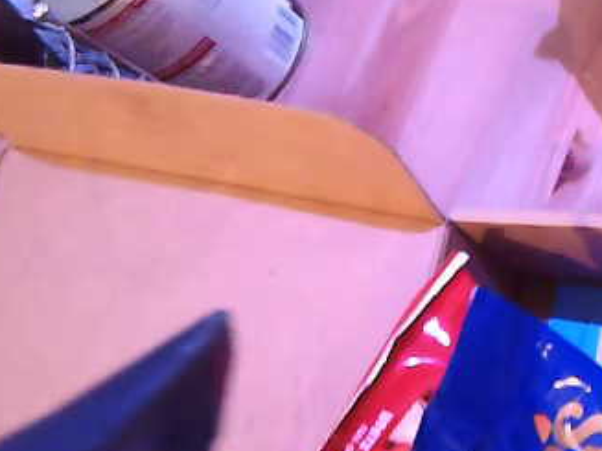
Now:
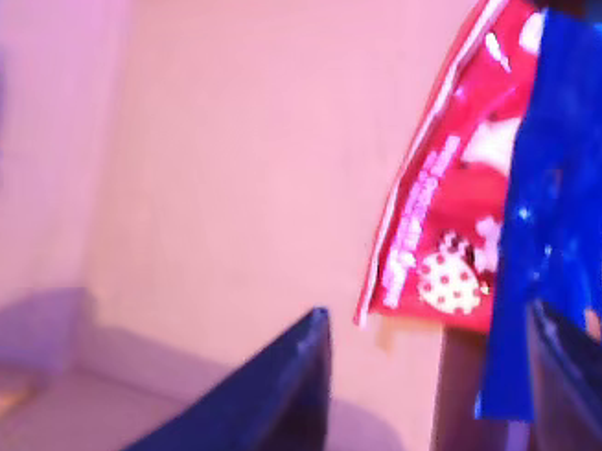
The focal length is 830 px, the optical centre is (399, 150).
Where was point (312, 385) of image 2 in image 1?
on the gripper
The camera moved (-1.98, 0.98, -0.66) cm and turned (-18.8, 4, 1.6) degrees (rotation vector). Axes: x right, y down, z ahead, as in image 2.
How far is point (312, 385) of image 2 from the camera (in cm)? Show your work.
Match in image 1: it moves with the camera, so can't triangulate
Estimated depth ~ 11.5 cm
